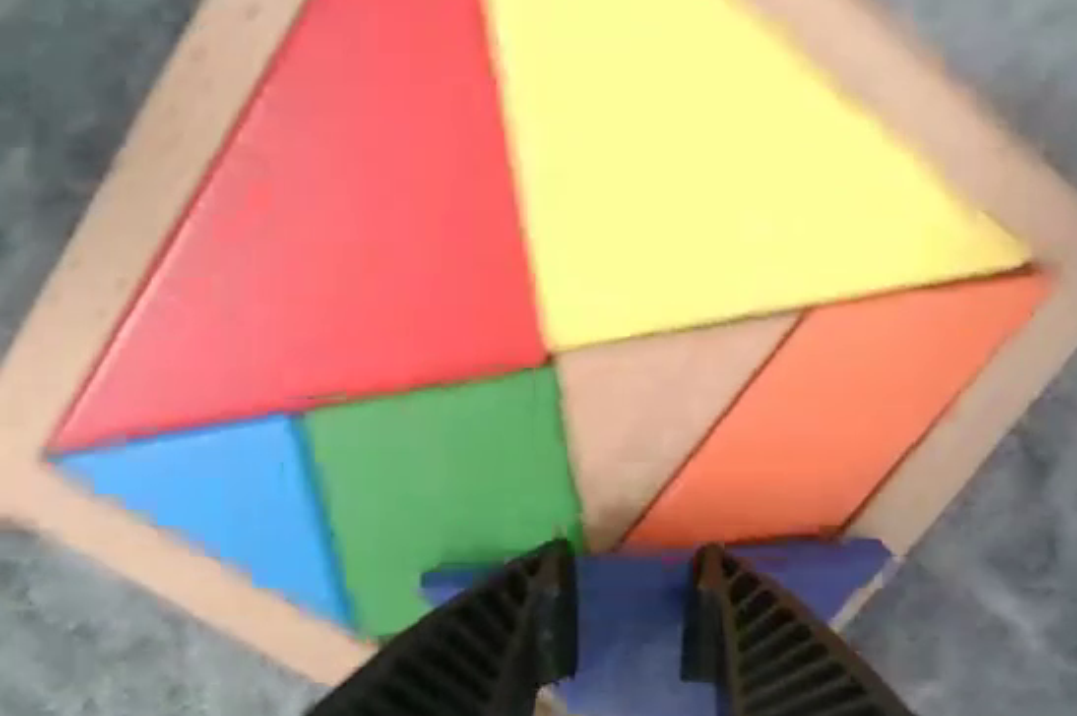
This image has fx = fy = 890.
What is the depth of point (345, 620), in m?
0.131
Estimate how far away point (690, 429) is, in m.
0.126
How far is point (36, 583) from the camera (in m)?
0.133
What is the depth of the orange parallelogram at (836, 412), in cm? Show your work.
True size ≈ 2.5 cm
Opposite edges: (772, 356), (896, 465)
Size in the image = sqrt((896 - 772)^2 + (465 - 356)^2) = 165 px
Distance = focal length * true size / size in the image = 890 * 2.5 / 165 = 13.5 cm
